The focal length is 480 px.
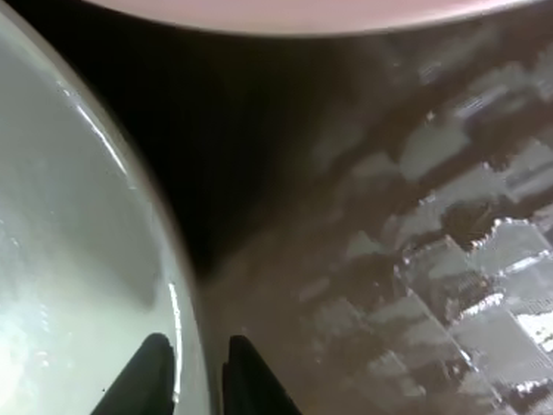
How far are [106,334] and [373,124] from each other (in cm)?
8.4

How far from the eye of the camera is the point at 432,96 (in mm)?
89

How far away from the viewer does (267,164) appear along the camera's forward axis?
99 millimetres

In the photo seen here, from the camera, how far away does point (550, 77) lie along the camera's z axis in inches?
3.35

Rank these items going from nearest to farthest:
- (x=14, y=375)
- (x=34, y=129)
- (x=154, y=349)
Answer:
(x=154, y=349) → (x=34, y=129) → (x=14, y=375)

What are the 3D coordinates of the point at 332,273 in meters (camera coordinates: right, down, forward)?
(0.012, 0.014, 0.108)

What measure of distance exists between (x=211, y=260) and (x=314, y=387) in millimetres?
41

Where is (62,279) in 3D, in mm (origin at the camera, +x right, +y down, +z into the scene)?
(-56, 19, 118)

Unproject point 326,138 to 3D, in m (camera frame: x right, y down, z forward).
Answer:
(0.009, -0.013, 0.095)

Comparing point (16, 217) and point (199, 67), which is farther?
point (16, 217)

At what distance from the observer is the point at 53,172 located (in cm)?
10.7

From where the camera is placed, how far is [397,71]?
3.45 inches

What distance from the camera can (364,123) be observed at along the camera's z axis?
93mm

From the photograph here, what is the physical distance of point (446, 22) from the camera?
8.3 cm

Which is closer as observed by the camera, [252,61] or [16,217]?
[252,61]

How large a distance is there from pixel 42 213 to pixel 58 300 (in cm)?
2.5

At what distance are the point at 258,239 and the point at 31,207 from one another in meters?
0.058

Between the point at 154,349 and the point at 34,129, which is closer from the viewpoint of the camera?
the point at 154,349

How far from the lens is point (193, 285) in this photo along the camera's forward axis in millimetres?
116

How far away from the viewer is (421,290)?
0.348 feet

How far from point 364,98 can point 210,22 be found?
1.26 inches

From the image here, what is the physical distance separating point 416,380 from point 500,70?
6.9 centimetres

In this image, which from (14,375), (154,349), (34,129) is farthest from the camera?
(14,375)
